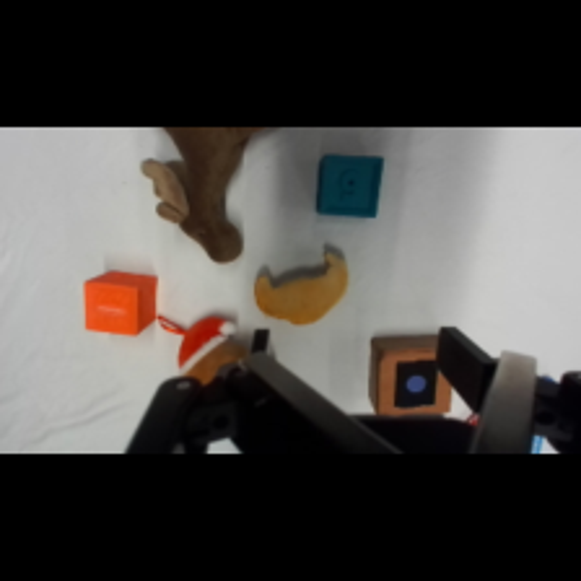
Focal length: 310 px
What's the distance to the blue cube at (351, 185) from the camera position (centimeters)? approximately 30.4 cm
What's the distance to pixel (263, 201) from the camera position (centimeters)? approximately 35.2 cm
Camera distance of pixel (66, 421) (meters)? approximately 0.422 m
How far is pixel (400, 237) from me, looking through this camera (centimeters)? approximately 36.4 cm
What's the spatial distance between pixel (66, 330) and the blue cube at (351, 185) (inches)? approximately 14.9 in
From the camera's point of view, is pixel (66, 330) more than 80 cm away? no
